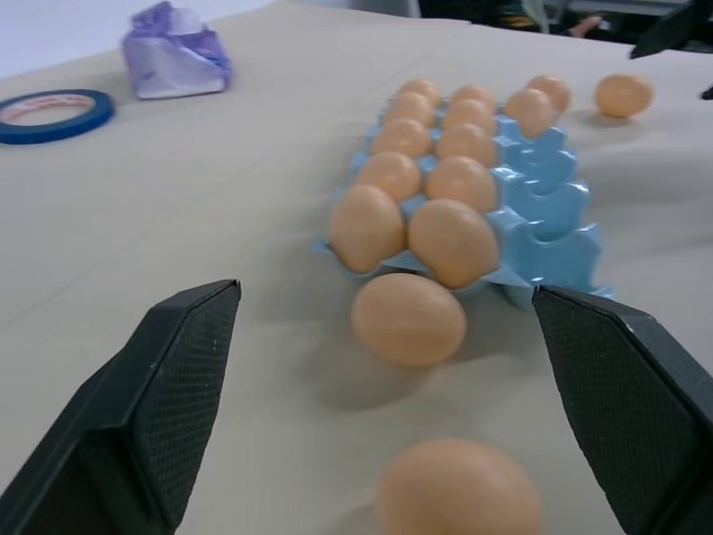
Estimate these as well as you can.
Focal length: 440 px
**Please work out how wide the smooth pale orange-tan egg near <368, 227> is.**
To grasp the smooth pale orange-tan egg near <368, 227>, the gripper must open about 4.1cm.

